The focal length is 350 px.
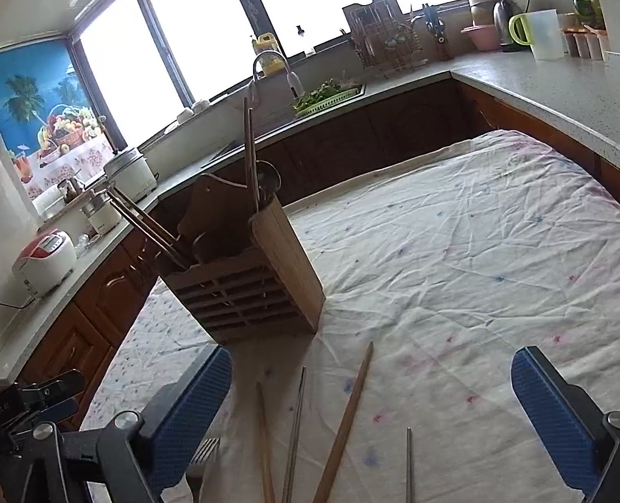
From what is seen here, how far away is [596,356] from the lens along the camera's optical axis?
7.01 inches

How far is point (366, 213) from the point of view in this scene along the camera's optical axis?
52.6cm

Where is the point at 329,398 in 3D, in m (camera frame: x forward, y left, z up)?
(0.283, -0.013, -0.129)

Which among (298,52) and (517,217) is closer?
(517,217)

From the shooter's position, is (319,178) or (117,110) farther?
(117,110)

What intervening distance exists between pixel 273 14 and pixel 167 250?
6.256 ft

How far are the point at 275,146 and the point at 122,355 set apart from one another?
1056 mm

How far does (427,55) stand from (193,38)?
146.7 centimetres

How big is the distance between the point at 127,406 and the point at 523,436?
47.3 centimetres

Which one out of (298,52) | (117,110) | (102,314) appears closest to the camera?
(102,314)

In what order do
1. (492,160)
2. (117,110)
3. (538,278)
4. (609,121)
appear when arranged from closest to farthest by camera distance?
1. (538,278)
2. (609,121)
3. (492,160)
4. (117,110)

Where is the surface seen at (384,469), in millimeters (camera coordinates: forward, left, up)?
(206, -46, -155)

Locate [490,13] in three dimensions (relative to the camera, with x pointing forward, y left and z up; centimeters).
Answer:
(109.3, -73.6, 106.0)

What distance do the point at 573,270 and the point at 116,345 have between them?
139.2 centimetres

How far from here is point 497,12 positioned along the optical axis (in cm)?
97.7

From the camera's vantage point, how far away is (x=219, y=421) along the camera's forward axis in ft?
1.04

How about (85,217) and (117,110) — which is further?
(117,110)

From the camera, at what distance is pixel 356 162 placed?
1.36 meters

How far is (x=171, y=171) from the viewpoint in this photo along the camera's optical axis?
214.4cm

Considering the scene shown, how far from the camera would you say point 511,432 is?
17.8cm

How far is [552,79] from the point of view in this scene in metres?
0.56

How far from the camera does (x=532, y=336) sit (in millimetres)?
226

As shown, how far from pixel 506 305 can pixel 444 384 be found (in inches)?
3.67
